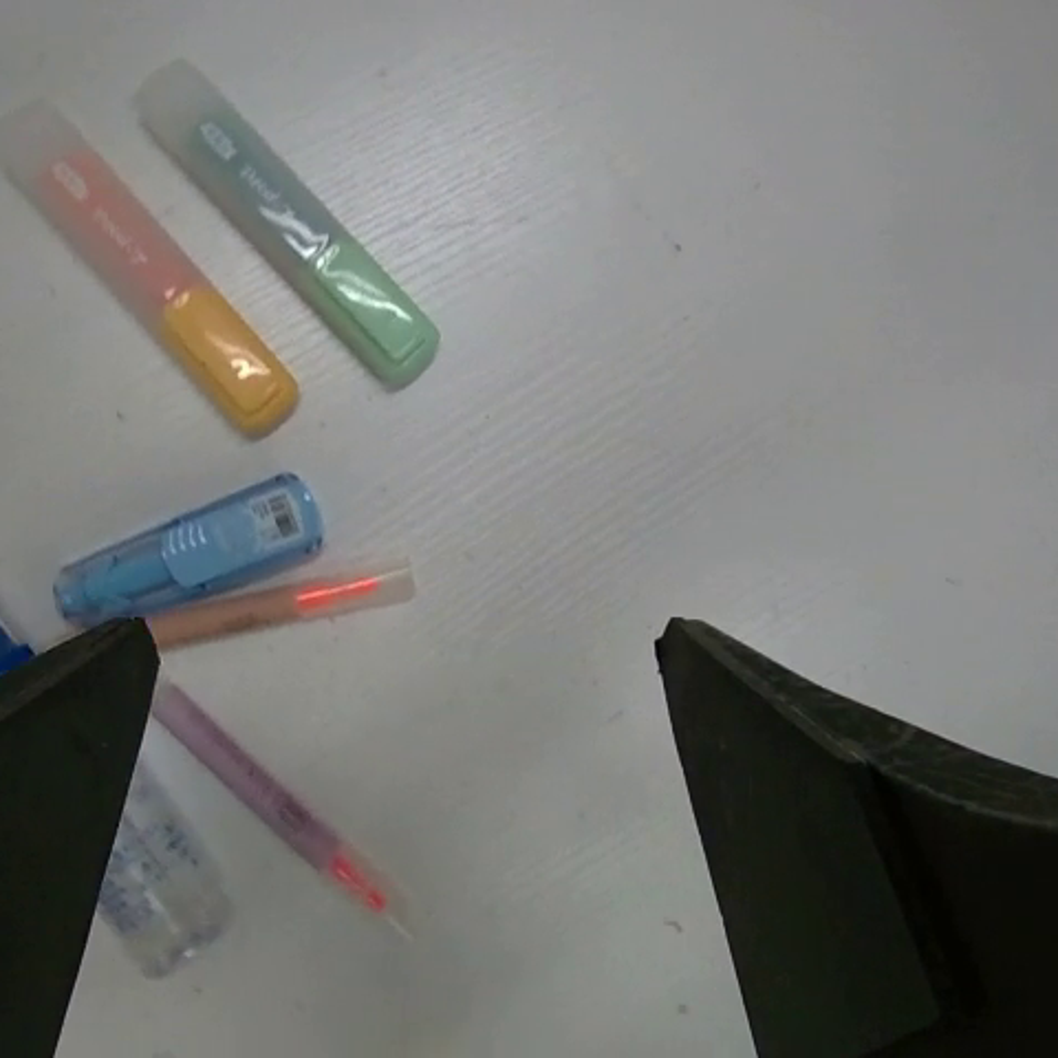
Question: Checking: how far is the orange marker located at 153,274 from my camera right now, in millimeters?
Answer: 261

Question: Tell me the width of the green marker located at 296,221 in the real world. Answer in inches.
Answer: 1

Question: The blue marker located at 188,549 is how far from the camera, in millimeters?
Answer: 266

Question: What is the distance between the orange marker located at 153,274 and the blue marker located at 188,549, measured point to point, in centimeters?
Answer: 8

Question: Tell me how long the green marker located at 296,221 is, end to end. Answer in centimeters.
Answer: 12

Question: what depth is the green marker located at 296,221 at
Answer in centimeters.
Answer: 27

